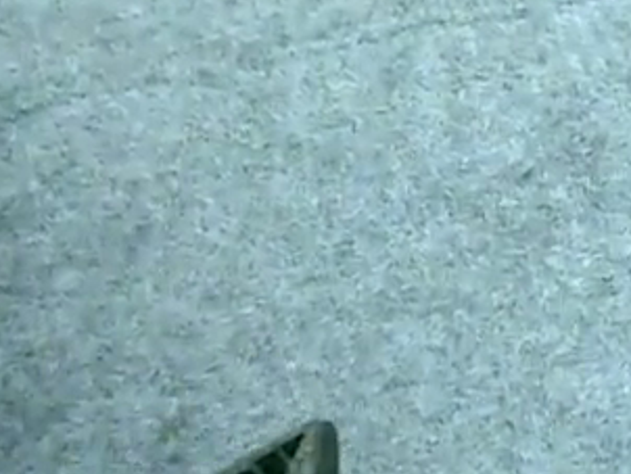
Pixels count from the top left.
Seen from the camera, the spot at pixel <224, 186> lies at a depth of 237 mm.
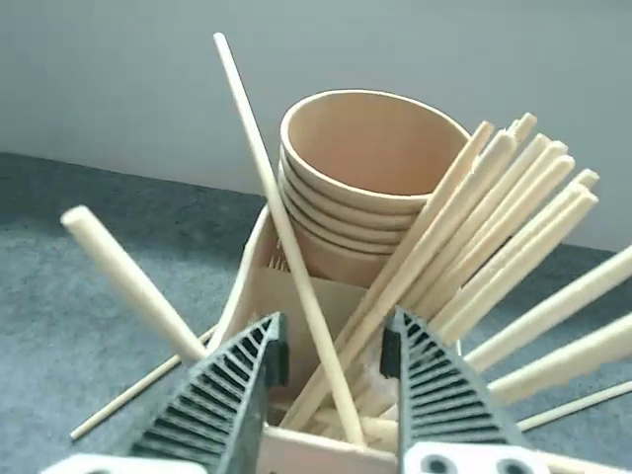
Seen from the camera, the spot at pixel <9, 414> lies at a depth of 281 mm.
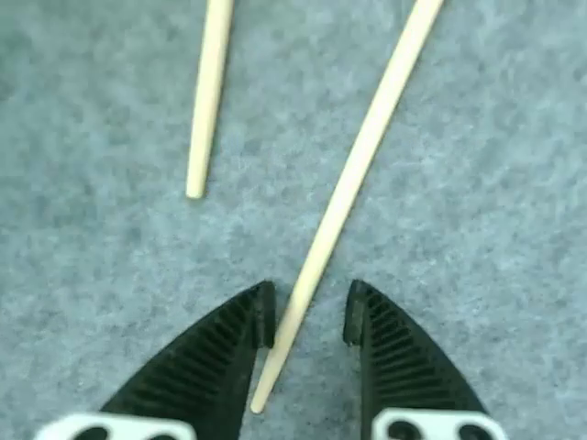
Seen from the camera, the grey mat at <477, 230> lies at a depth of 114 mm.
